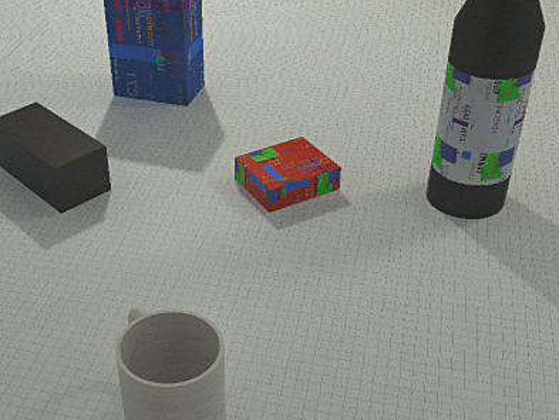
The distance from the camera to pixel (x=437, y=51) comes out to 1.152m.
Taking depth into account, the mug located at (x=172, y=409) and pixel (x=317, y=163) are 0.384m apart.
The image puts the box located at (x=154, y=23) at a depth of 0.969m.
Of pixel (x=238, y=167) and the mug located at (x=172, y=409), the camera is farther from pixel (x=238, y=167).
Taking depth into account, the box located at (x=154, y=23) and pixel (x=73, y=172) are 0.244m apart.
